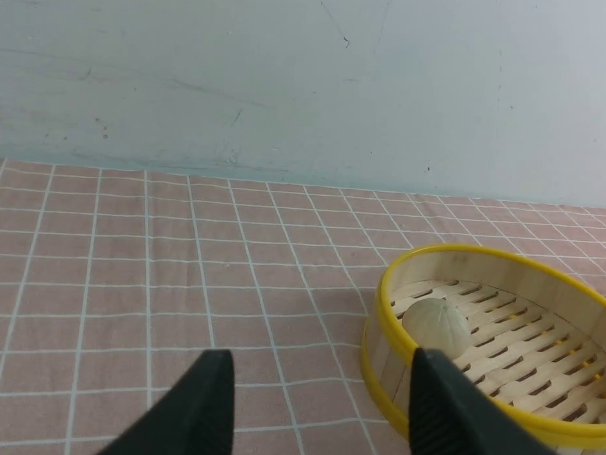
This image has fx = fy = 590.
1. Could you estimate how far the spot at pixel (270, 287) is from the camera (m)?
about 0.500 meters
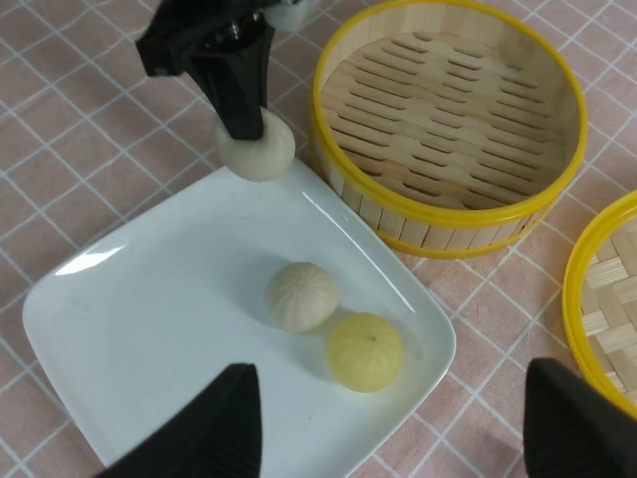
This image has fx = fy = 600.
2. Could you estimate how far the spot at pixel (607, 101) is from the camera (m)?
about 0.574 meters
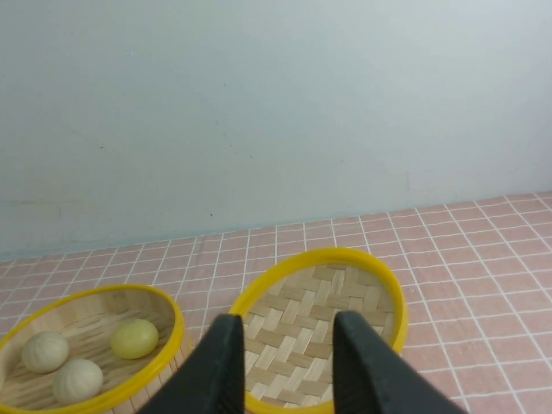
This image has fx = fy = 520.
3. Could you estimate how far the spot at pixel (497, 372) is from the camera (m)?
about 0.538 meters
